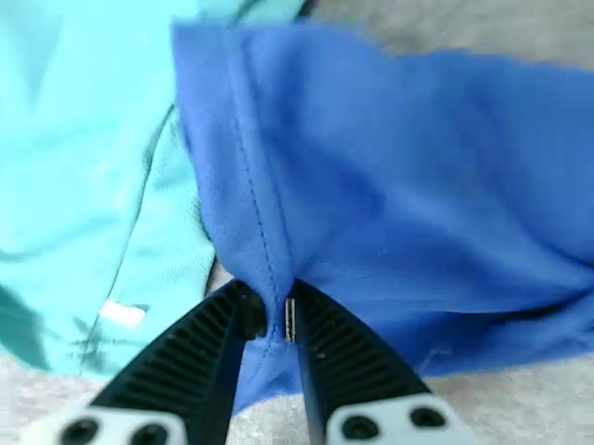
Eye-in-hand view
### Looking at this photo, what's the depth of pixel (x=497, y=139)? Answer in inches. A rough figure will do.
6 in.

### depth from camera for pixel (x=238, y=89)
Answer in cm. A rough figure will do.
13 cm.

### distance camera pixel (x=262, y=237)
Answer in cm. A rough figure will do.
13 cm.

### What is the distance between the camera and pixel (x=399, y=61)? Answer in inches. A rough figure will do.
6 in.

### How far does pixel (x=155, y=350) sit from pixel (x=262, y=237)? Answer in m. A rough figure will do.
0.05 m.

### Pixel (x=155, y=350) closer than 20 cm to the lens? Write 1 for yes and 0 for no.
1

